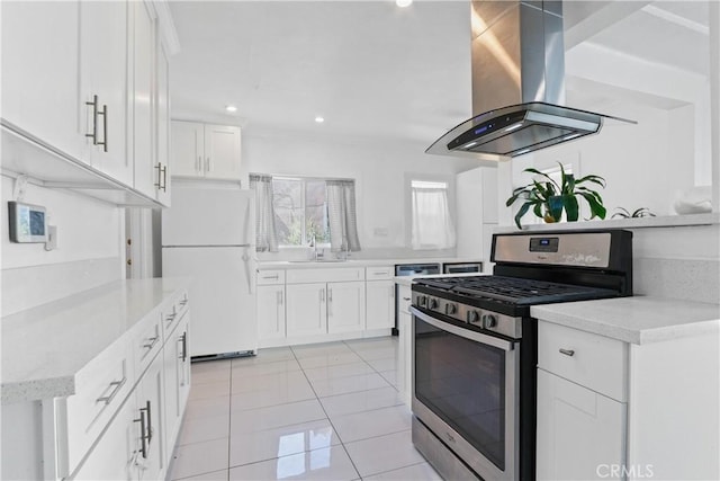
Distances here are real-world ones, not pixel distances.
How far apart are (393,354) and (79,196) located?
2.84 metres

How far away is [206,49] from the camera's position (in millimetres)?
2477

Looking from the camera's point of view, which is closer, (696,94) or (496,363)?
(496,363)

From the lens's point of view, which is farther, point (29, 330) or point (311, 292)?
point (311, 292)

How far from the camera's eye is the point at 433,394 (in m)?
1.76

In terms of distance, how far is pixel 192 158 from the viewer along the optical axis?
3822 mm

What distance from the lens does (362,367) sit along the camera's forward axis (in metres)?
3.21

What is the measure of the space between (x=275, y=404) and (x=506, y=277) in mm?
1773

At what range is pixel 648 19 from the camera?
2.28 m

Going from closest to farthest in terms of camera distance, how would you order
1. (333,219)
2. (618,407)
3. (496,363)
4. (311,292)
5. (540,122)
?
(618,407) → (496,363) → (540,122) → (311,292) → (333,219)

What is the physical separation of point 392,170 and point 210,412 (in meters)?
3.62

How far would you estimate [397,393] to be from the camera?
2.65 metres

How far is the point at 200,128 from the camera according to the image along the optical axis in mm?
3859

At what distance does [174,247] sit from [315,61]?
2096 mm

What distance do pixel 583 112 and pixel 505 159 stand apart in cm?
76

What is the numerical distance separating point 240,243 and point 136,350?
243 cm

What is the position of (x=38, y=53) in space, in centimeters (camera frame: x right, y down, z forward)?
(-82, -48, 91)

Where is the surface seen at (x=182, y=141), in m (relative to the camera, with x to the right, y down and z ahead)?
(-1.89, -1.05, 3.80)

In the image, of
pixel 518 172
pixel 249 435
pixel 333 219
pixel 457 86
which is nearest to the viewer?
pixel 249 435

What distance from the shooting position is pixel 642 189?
3402mm

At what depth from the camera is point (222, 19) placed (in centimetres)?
216

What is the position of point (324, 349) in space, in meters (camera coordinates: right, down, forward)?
(-0.37, 1.15, 3.76)

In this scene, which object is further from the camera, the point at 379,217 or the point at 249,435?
the point at 379,217
